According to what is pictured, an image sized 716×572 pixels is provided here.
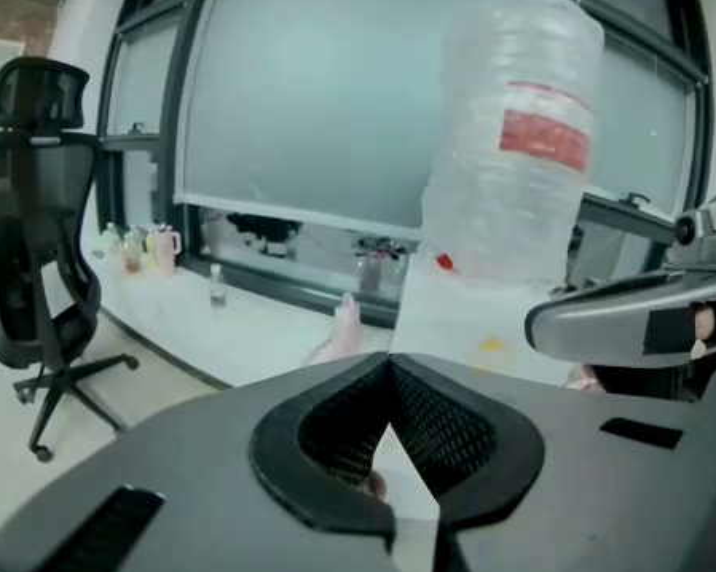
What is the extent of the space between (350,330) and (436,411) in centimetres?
76.4

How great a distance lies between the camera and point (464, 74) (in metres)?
0.238

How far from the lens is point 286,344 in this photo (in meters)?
0.890

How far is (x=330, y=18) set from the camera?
58.6 centimetres

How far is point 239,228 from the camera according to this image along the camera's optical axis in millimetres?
1184

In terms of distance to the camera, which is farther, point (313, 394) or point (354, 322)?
point (354, 322)

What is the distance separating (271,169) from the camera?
0.929 m

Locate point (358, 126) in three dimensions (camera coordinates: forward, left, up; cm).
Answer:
(76.9, 1.0, 59.0)

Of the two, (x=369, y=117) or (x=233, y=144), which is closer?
(x=369, y=117)

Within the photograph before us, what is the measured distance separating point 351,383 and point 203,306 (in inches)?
44.20

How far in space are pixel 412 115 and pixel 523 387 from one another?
914 millimetres

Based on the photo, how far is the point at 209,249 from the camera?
4.284 ft

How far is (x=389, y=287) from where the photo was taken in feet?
3.650

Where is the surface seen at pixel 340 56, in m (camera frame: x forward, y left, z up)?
(0.657, 0.090, 0.857)

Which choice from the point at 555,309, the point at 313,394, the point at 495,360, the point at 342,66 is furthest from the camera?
the point at 342,66

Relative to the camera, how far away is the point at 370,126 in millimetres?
759

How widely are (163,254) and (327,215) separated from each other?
2.869 feet

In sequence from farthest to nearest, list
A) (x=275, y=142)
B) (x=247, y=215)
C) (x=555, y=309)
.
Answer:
(x=247, y=215), (x=275, y=142), (x=555, y=309)

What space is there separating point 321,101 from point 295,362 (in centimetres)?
97.8

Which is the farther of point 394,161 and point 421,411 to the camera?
point 394,161

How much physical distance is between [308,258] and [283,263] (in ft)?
0.497

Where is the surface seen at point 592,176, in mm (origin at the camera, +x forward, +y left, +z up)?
(612, -904, 381)

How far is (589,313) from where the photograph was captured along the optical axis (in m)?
0.084
